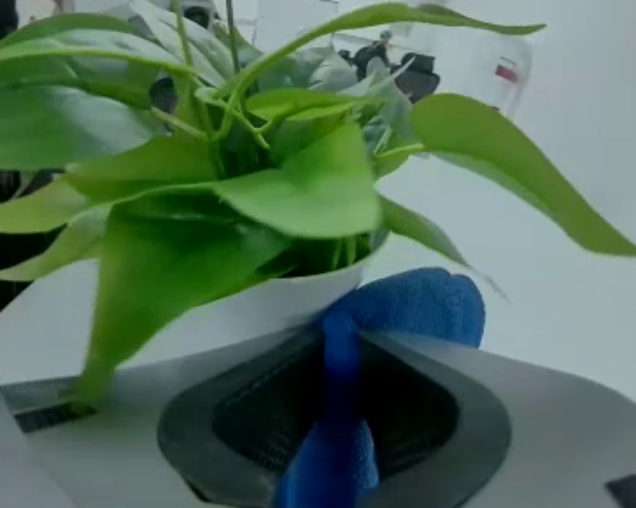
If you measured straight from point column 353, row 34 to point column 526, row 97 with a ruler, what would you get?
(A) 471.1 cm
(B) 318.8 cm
A
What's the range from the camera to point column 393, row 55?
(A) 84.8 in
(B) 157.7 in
B
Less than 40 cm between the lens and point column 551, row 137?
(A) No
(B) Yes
A
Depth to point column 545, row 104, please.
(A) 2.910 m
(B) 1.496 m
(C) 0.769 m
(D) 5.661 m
C
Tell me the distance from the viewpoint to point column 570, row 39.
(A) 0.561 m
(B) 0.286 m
A
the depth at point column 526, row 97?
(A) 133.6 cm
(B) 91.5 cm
B
